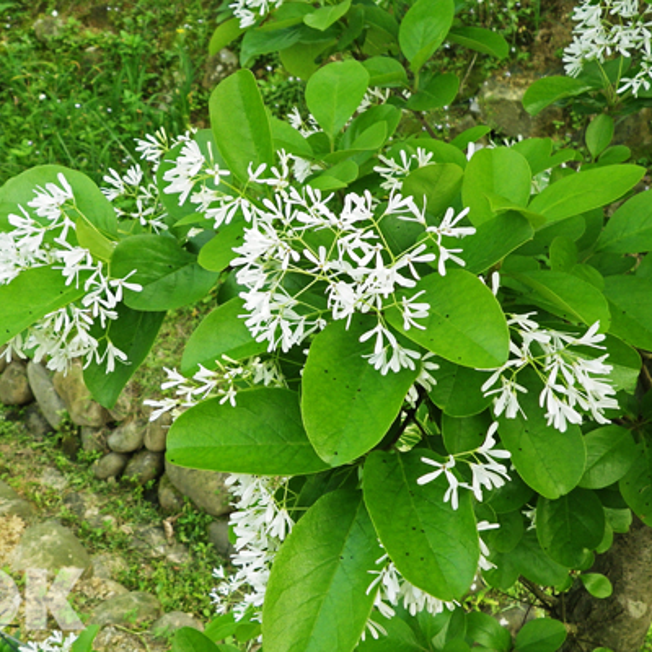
distance camera to the green leaf near (245,436) ... 433 mm
the white flower cluster near (39,251) camera depth ... 454 mm
the surface at (274,455) depth value ... 428 mm
the surface at (22,307) depth from viewpoint ... 437 mm
